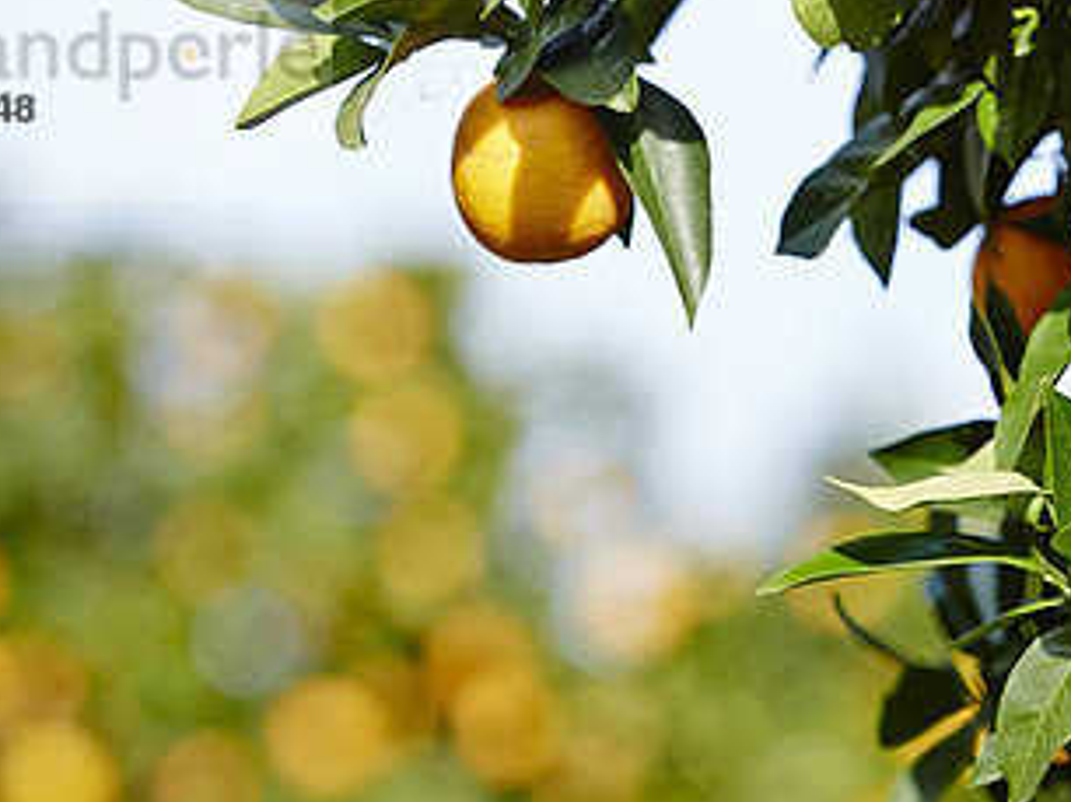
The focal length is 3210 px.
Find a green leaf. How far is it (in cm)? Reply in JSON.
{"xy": [897, 558], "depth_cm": 131.0}
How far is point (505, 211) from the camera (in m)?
1.287
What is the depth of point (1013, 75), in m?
1.298
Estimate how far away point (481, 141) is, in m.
1.286
